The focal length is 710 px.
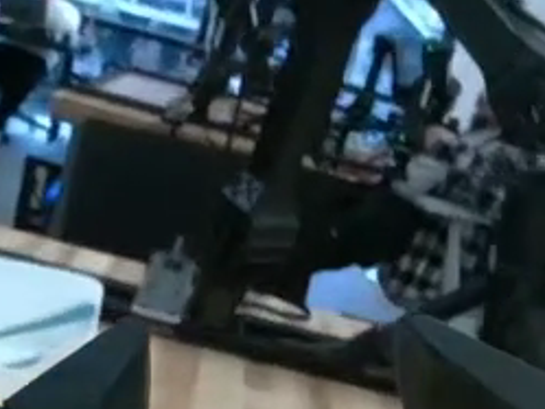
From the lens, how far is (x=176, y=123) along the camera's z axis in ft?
6.681

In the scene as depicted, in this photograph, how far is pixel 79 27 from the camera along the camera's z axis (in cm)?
404.8

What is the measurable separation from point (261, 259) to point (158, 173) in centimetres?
125.5

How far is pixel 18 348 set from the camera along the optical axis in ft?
1.877

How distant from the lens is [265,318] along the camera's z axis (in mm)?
776

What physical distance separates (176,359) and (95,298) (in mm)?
133

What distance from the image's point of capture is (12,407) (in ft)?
0.235

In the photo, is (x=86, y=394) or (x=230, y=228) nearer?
(x=86, y=394)

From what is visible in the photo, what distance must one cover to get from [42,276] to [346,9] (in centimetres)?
34.4

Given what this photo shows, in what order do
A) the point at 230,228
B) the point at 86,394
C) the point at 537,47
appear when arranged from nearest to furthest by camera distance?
the point at 86,394 → the point at 537,47 → the point at 230,228

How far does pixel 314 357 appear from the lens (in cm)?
72.9

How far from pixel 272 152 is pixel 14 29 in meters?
3.498

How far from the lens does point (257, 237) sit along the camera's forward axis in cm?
67.4

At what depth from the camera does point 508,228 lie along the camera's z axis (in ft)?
1.541

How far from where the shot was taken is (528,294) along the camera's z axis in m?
0.456

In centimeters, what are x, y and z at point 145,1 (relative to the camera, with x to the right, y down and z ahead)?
(-77.4, -122.3, 425.5)

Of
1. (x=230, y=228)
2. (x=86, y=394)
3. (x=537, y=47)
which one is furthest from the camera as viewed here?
(x=230, y=228)

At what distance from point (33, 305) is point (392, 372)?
14.61 inches

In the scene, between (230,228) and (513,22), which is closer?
(513,22)

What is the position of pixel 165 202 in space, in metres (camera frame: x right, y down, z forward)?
(-0.298, -0.005, 1.926)

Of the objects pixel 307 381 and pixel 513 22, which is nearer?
pixel 513 22

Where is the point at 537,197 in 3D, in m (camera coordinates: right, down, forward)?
(0.162, -0.004, 0.455)

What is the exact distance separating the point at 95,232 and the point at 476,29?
1.578m
